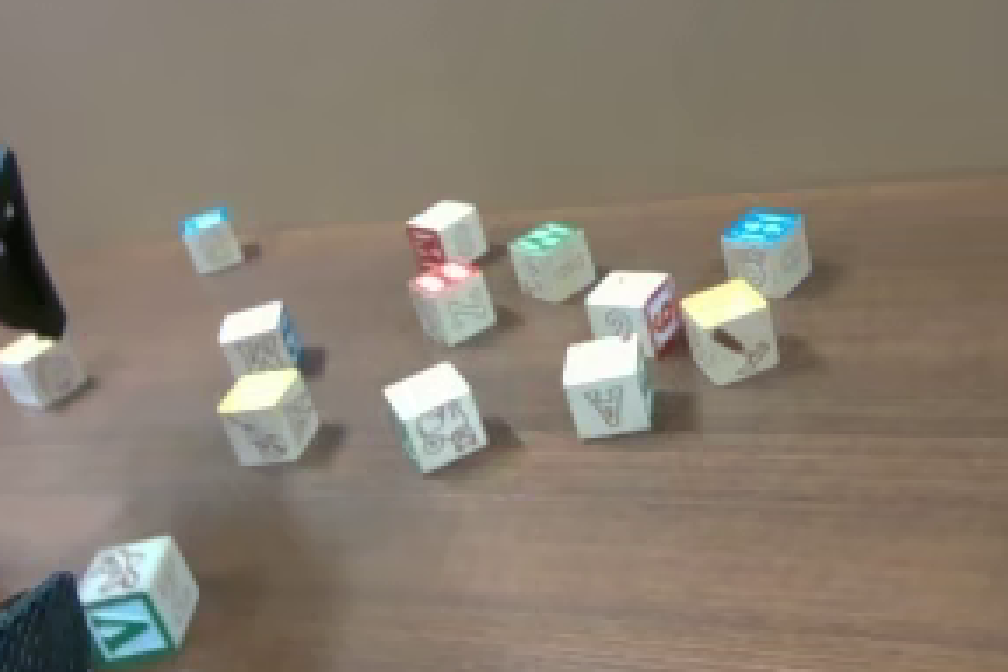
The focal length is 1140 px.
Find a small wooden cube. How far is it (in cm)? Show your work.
Position in the image: (729, 309)
Edge pixels: (717, 289), (746, 375)
Span in the image = √((746 - 717)² + (375 - 289)²) = 91 px
Real span ≈ 3.8 cm
Depth = focal length × real span / span in the image = 1140 × 3.8 / 91 = 47.6 cm
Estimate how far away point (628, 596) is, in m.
0.370
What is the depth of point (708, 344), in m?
0.470
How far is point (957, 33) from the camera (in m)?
0.577
